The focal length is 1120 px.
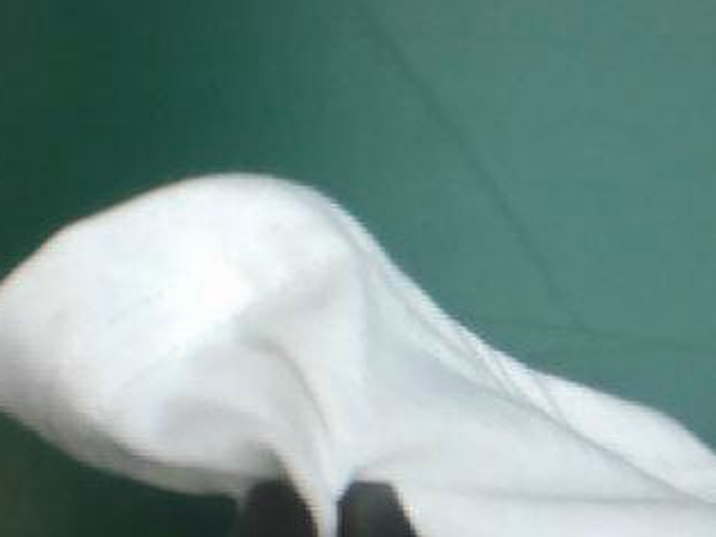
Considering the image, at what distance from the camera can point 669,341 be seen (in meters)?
0.251

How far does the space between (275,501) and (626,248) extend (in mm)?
162

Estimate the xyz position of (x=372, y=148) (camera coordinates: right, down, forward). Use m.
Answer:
(0.003, -0.028, 0.257)

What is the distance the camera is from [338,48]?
25.8 centimetres

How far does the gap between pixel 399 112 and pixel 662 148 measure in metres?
0.060

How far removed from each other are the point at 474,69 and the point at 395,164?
28 millimetres

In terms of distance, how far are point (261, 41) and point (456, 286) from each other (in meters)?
0.072

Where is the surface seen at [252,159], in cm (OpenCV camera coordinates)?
(-2.4, -2.5, 25.7)

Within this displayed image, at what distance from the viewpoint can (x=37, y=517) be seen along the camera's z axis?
25.2 cm

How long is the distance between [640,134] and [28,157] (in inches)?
5.52

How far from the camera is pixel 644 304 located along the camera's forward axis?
25.3 centimetres

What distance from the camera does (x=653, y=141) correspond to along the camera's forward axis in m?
0.255

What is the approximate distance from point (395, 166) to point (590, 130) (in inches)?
1.76

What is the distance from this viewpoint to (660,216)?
0.835 ft

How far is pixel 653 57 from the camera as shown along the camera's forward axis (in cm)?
25.6

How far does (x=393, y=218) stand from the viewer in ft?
0.840

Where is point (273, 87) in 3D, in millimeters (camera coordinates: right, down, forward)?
(-20, -42, 258)

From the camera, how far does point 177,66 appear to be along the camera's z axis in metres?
0.259
